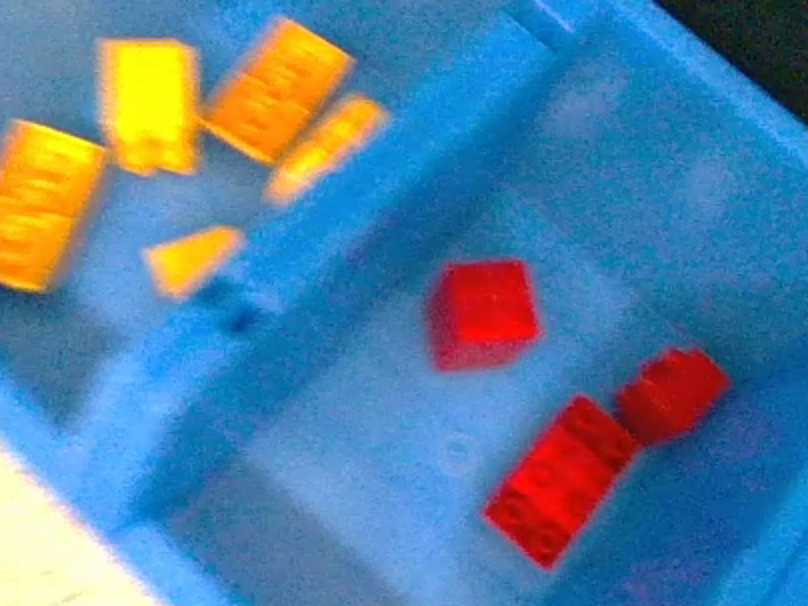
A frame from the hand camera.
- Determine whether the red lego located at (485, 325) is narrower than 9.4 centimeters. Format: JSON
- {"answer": true}
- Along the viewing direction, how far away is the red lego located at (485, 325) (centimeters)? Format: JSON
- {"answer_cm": 29.0}
